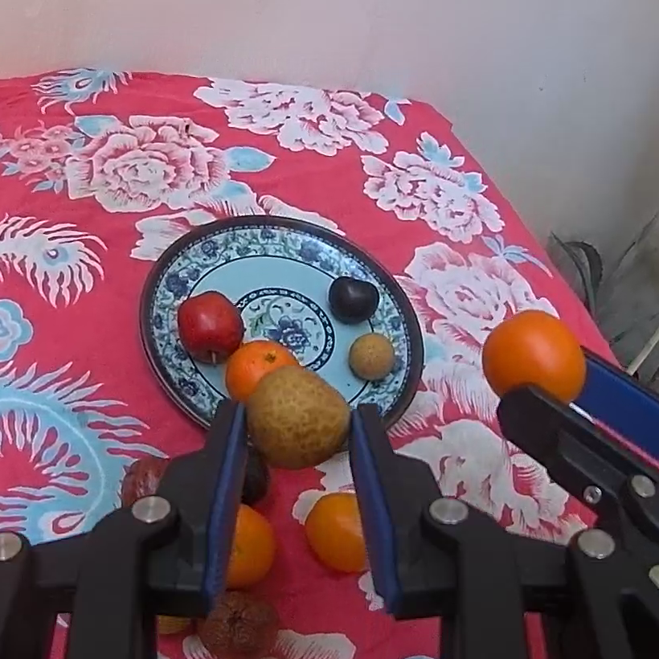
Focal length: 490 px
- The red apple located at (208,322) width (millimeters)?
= 29
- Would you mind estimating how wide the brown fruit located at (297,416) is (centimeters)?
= 2.3
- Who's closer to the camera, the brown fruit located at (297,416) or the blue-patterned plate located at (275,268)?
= brown fruit
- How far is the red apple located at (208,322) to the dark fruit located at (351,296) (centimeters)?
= 8.2
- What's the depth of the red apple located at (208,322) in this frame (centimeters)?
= 21.8
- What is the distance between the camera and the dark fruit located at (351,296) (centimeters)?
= 26.1
